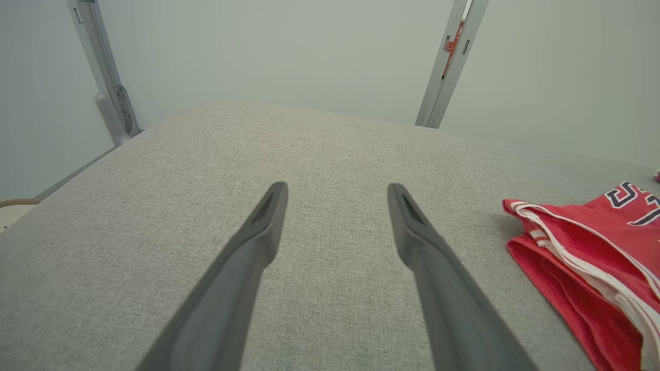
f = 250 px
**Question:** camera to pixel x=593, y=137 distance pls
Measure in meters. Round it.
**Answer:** 0.71 meters

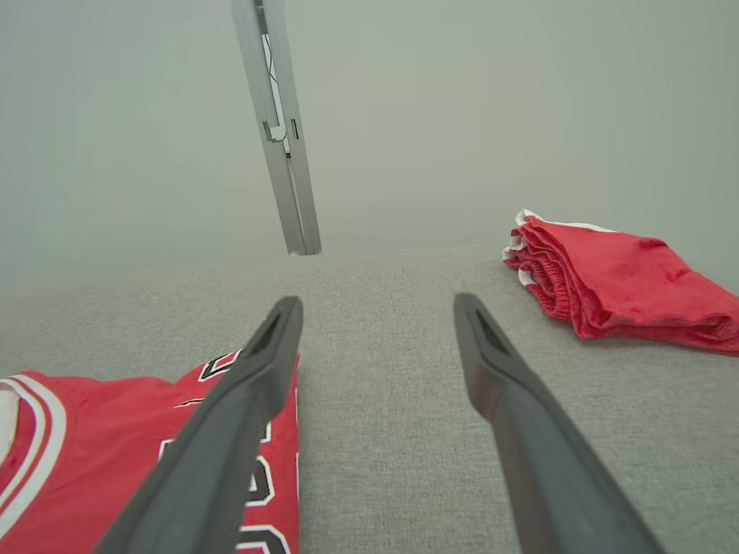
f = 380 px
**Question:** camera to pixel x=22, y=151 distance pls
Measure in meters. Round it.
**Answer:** 0.73 meters

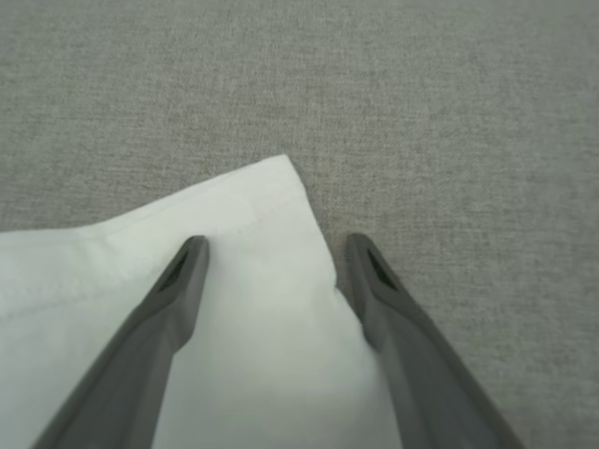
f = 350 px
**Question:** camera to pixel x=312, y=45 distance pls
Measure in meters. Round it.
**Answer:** 0.12 meters

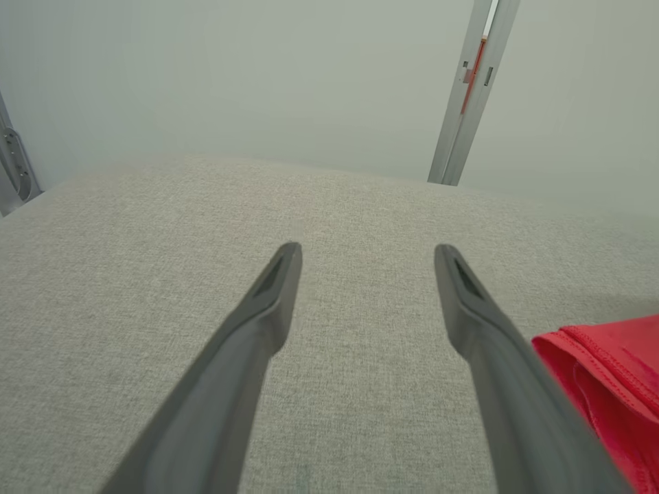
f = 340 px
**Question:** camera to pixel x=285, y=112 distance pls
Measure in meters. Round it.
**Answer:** 0.70 meters

